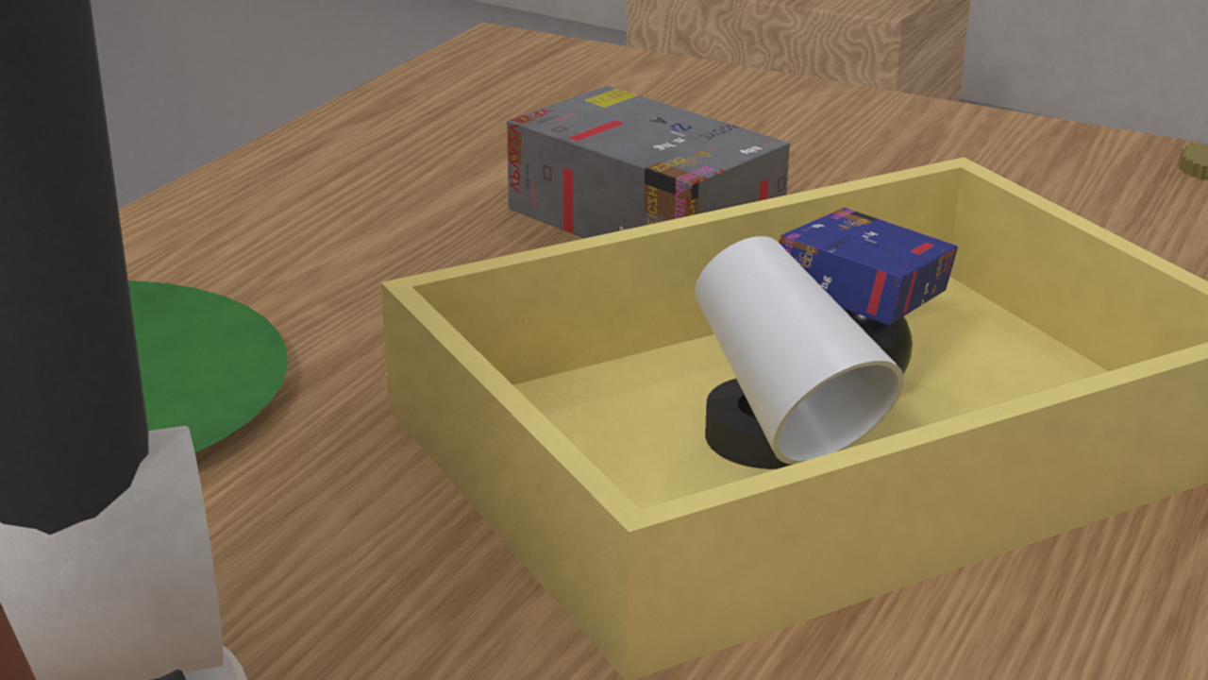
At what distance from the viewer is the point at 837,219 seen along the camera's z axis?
946mm

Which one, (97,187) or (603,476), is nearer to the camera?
(97,187)

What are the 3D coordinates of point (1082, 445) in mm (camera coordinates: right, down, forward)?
(223, 49, 810)

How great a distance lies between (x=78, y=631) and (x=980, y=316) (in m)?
0.60

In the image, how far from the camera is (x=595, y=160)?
1.10 meters

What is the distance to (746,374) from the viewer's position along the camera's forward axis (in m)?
0.84

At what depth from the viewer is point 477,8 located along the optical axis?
394.5 cm

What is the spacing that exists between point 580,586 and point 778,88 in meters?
0.73

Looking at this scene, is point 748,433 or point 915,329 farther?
point 915,329

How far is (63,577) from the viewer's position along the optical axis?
1.928ft

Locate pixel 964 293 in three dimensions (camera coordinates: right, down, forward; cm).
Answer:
(21.9, -2.8, 105.5)

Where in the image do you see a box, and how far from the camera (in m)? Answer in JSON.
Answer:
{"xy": [871, 263], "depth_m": 0.884}

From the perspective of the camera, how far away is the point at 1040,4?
3268mm

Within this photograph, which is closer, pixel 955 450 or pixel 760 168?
pixel 955 450

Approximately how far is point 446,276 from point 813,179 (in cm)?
40.1

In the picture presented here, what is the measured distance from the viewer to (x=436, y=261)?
3.599 feet

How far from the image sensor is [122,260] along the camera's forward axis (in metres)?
0.59

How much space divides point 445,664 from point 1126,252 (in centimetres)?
44.1
